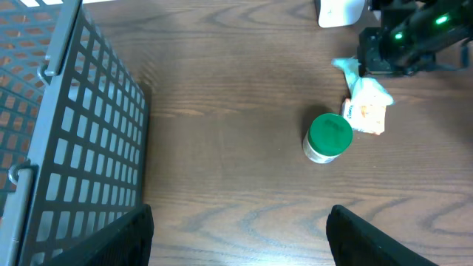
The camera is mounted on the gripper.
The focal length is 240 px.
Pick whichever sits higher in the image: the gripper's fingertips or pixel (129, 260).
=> the gripper's fingertips
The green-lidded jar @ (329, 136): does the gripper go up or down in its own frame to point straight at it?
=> down
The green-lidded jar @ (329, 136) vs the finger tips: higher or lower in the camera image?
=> higher
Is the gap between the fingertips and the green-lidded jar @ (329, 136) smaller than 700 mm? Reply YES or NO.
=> YES
